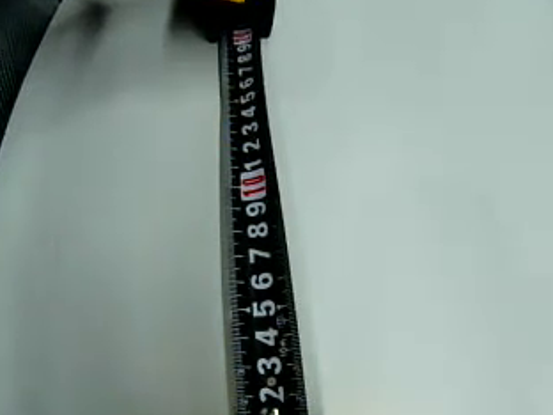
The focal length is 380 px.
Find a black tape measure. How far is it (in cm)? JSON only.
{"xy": [270, 405], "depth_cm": 11.0}
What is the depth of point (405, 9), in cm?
20.0
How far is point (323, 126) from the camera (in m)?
0.169
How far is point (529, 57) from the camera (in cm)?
18.9
